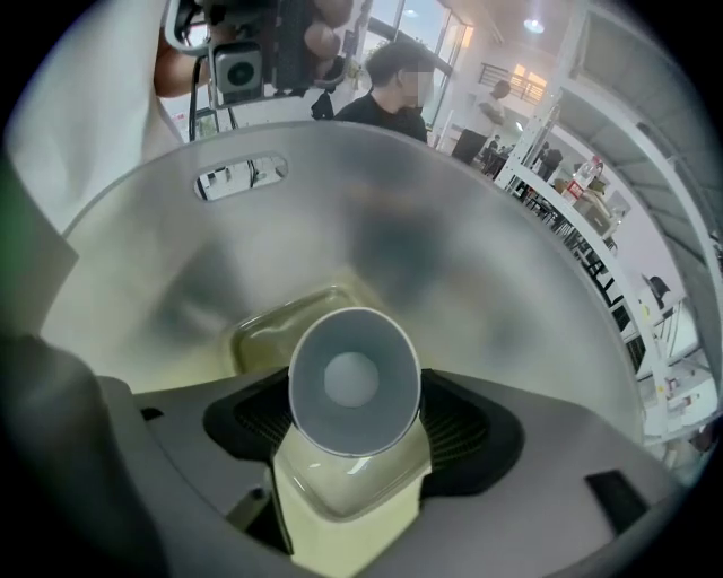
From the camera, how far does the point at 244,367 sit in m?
0.216

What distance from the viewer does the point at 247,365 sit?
22.0 cm

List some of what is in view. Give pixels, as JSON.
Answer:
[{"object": "pale grey cup", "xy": [354, 382]}]
